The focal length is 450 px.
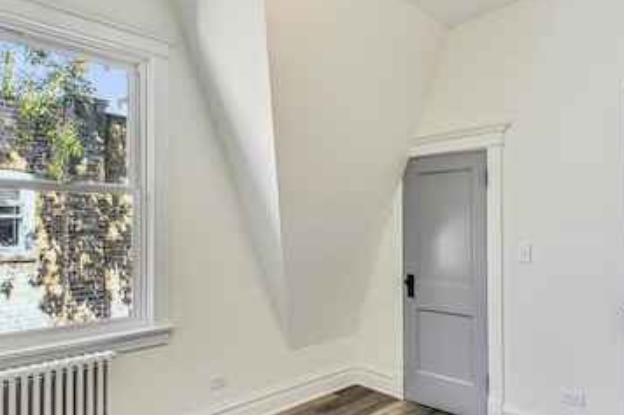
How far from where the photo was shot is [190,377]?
2757 mm

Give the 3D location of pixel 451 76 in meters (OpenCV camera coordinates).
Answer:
(0.98, -0.91, 3.15)

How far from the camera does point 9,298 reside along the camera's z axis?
2203mm

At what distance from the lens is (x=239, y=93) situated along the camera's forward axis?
2.55 m

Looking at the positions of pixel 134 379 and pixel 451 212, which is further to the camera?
pixel 451 212

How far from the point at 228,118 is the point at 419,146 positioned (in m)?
1.40

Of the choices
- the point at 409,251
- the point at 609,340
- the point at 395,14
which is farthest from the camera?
the point at 409,251

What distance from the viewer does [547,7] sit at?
2633mm

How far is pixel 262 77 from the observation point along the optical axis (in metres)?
2.36

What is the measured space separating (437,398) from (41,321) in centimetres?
252

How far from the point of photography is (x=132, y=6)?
2.61 metres

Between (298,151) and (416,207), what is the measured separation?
3.74 feet

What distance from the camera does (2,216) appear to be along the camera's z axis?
7.22 feet

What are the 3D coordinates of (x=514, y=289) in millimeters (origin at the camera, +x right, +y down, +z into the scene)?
(1265, 516, 2730)

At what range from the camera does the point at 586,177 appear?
2.45 meters

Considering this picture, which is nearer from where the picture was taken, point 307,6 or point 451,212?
point 307,6

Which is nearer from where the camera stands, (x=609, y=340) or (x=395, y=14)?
(x=609, y=340)

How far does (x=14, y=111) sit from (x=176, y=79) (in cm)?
83

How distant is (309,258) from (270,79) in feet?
4.09

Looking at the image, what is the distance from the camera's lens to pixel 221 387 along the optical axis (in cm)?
290

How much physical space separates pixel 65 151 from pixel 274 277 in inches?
55.8

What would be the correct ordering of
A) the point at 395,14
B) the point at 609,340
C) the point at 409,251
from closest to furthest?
1. the point at 609,340
2. the point at 395,14
3. the point at 409,251

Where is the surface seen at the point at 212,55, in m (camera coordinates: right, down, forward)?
(-0.54, -0.84, 2.61)
